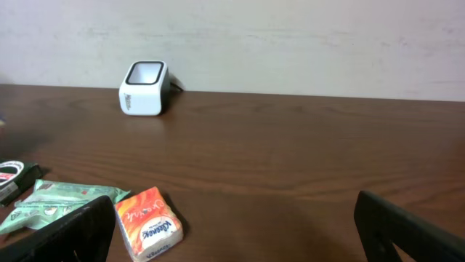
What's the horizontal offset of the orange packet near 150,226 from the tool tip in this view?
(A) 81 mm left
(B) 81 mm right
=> A
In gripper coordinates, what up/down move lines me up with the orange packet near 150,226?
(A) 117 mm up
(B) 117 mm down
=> B
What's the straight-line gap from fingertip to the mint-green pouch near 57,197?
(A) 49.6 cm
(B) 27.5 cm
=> B
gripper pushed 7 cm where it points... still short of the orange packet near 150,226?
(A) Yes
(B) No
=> A
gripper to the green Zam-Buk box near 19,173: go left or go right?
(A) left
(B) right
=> A
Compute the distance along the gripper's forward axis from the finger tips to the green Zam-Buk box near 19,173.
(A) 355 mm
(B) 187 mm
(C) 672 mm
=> B
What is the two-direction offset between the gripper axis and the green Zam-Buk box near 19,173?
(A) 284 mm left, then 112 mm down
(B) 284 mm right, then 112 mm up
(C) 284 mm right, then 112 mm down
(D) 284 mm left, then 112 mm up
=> A
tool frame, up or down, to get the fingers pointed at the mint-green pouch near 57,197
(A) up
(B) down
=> B
